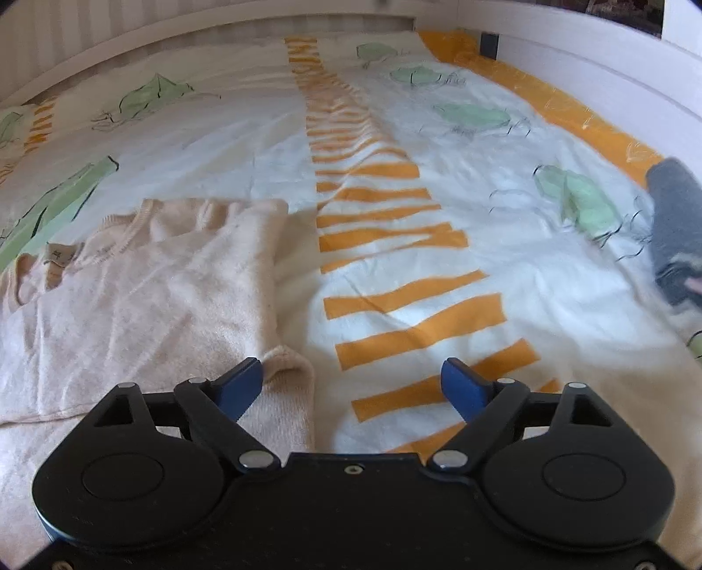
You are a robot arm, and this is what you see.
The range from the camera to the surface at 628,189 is 284 millimeters.
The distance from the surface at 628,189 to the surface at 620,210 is 74 millimeters.
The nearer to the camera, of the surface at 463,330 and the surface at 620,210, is the surface at 463,330.
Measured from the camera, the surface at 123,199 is 267 millimeters away.
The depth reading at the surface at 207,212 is 234 millimeters.
